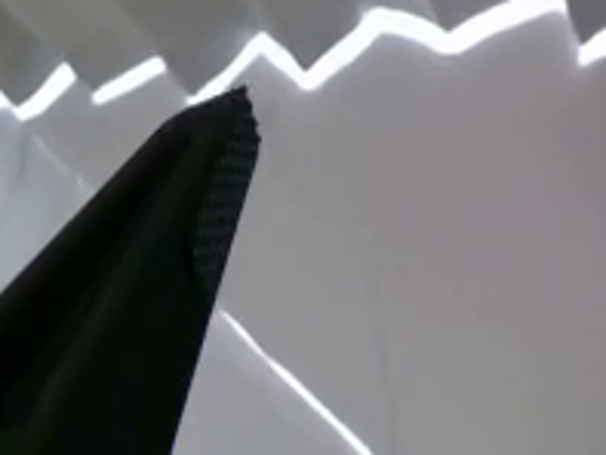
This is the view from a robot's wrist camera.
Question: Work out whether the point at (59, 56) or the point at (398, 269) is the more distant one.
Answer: point at (59, 56)

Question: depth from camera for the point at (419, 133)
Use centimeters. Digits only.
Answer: 109.3

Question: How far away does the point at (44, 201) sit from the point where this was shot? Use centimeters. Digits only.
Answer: 132.1

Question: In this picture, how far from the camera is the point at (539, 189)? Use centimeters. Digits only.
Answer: 98.4

